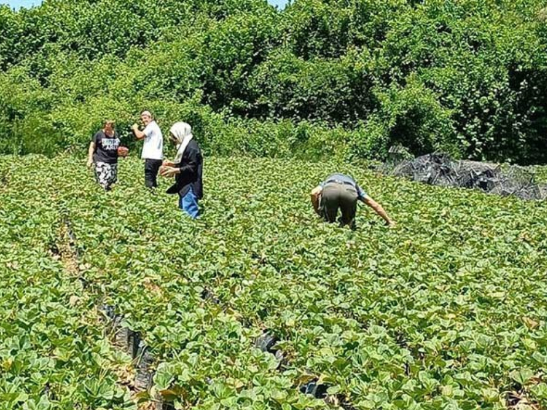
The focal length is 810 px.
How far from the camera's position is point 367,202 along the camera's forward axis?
8.23 m

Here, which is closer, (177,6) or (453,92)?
(453,92)

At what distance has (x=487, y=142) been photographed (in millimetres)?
24646

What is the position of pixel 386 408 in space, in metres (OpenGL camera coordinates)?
(0.46, -0.84, -3.33)

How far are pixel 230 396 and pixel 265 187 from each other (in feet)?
29.4

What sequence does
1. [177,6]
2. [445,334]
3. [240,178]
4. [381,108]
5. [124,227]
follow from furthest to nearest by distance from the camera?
1. [177,6]
2. [381,108]
3. [240,178]
4. [124,227]
5. [445,334]

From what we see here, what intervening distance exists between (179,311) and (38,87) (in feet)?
70.2

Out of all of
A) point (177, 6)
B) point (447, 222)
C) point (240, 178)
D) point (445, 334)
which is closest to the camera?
point (445, 334)

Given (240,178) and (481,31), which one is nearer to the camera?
(240,178)

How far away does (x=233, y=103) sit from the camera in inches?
1036

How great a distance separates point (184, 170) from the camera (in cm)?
906

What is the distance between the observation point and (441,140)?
23477 mm

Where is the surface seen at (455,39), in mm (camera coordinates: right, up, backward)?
(5553, 5062, -24802)

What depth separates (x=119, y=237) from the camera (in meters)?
7.21

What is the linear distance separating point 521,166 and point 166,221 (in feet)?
63.1

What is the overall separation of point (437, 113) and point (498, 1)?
928cm

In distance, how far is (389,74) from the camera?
2535 cm

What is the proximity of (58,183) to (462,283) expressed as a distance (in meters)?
7.46

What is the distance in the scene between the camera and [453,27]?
2491 cm

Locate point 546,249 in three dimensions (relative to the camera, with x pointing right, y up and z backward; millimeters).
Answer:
(2610, -423, -7768)

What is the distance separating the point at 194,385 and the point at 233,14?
31.4 metres

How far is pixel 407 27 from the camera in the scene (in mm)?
25090

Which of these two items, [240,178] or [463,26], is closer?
[240,178]
